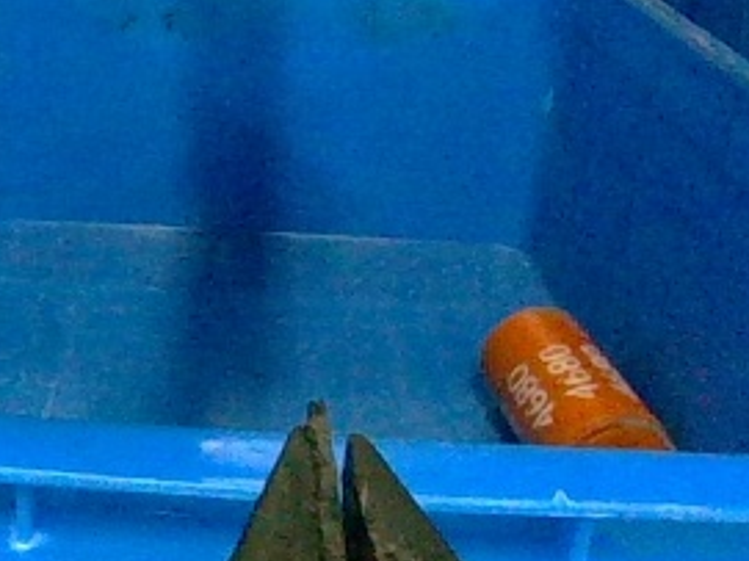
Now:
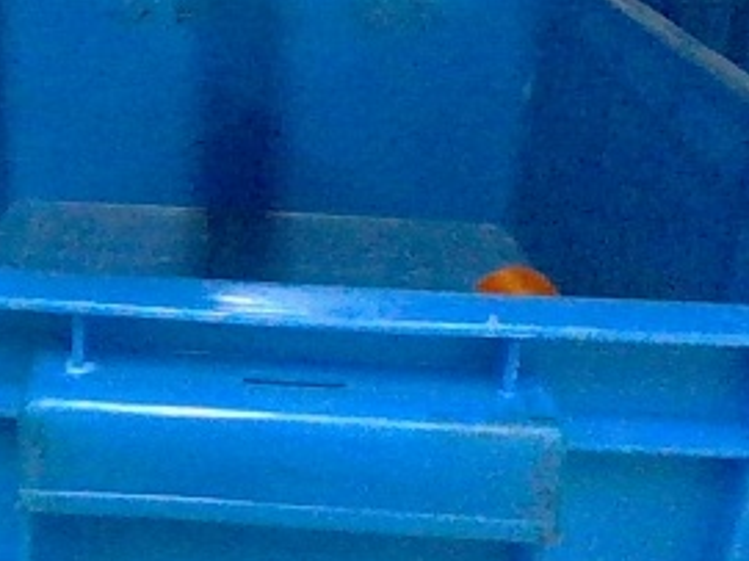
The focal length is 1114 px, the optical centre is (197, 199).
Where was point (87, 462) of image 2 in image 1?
out of view
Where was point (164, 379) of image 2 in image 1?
[135, 560]
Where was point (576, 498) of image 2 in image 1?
out of view
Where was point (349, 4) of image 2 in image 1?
[354, 8]
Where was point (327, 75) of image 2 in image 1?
[329, 86]
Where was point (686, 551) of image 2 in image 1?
out of view
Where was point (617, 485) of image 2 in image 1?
out of view
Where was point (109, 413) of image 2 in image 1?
out of view
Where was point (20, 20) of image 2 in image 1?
out of view
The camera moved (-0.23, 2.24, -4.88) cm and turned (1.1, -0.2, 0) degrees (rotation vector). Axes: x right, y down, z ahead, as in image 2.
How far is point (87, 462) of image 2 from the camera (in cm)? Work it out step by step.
Match in image 1: out of view, so can't triangulate
Estimated depth ≈ 21.2 cm
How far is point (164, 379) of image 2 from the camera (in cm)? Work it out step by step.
Match in image 1: (135, 560)
Lens distortion: small
Corrected for the turn = (135, 560) rotated by (-1.1, 0.2, 0) degrees = (139, 584)
Disparity in y = 584 - 379 = 205 px
Pixels from centre = 584 - 199 = 385 px
Depth = (focal length * move down - pixels from centre * move ahead) / disparity = (1114 * 2.24 - 385 * (-4.88)) / 205 = (2495.36 - (-1878.8)) / 205 = 4374.16 / 205 = 21.3 cm
